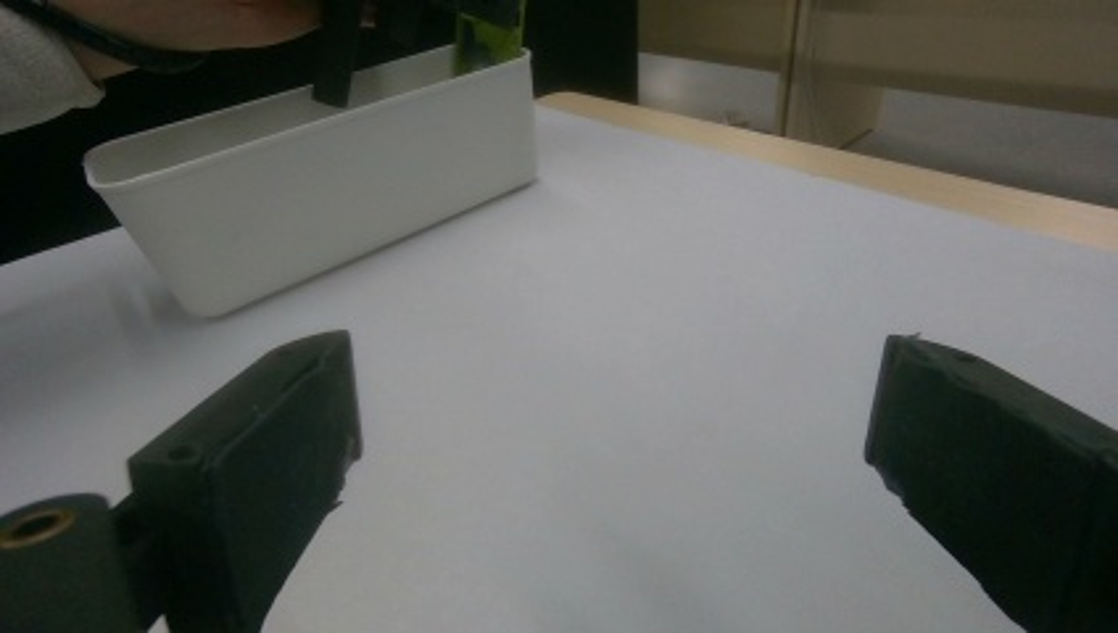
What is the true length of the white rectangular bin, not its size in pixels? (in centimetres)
about 25.4 centimeters
